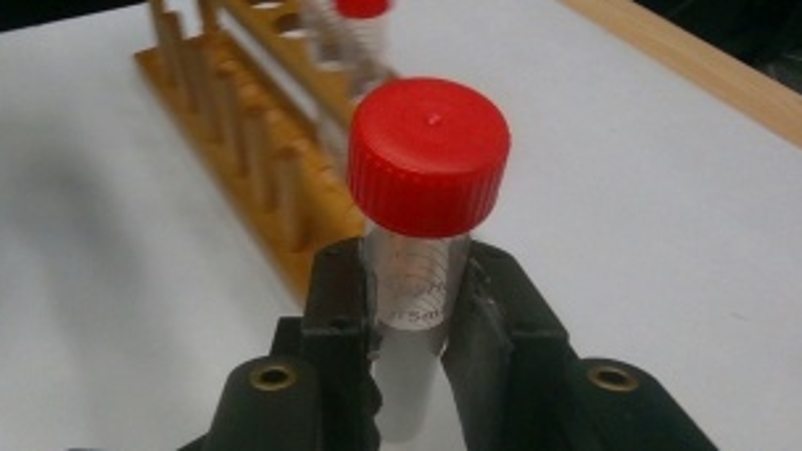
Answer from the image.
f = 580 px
the red cap near (428,133) depth estimate (mm):
59
the red cap near (428,133) width, estimated (mm):
16
